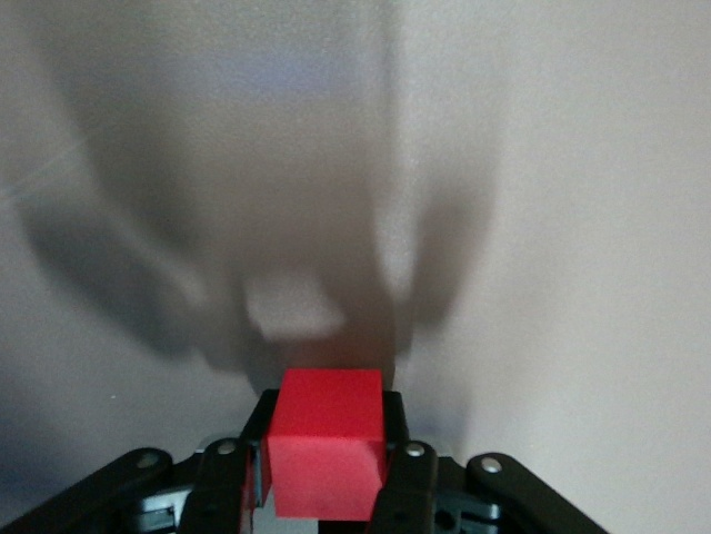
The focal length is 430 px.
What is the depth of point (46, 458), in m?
0.177
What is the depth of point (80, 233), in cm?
13.4
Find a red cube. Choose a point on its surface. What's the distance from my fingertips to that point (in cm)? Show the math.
Where the fingertips would meet: pixel (331, 434), depth ≈ 16.4 cm
Red cube: pixel (327, 431), depth ≈ 12.5 cm
Ahead = object depth − fingertip depth = 12.5 − 16.4 = -3.9 cm
Right of the fingertips ≈ 0.1 cm
Down from the fingertips ≈ -1.6 cm
Total distance = √(ahead² + right² + down²) = √((-3.9)² + 0.1² + (-1.6)²) = 4.2 cm
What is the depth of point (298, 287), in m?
0.147
